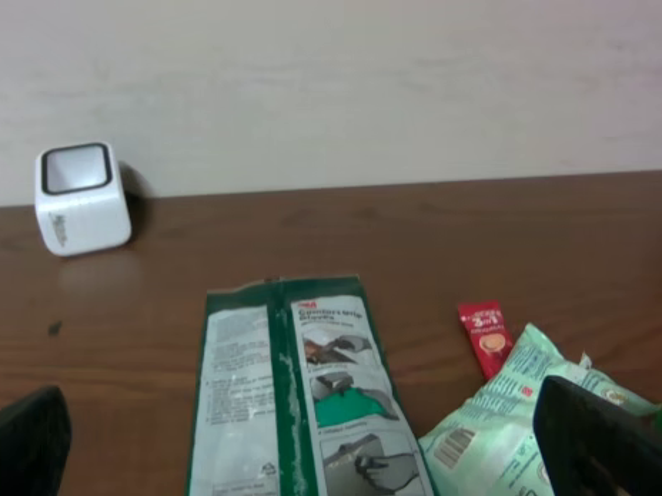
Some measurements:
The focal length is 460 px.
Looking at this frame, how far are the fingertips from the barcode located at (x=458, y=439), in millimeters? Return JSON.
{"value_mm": 203}
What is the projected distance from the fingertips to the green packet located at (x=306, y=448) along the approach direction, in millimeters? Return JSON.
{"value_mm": 118}
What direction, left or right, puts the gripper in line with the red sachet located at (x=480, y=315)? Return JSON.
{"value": "right"}
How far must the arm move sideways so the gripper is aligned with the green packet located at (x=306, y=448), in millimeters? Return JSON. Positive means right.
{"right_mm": 6}
